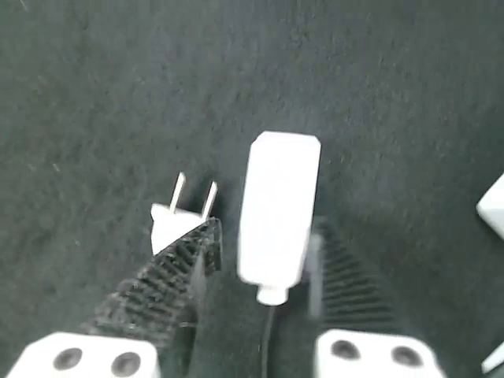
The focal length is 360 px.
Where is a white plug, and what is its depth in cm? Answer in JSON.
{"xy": [282, 171], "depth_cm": 12.3}
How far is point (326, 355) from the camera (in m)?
0.075
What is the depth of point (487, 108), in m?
0.151
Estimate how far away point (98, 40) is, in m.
0.153
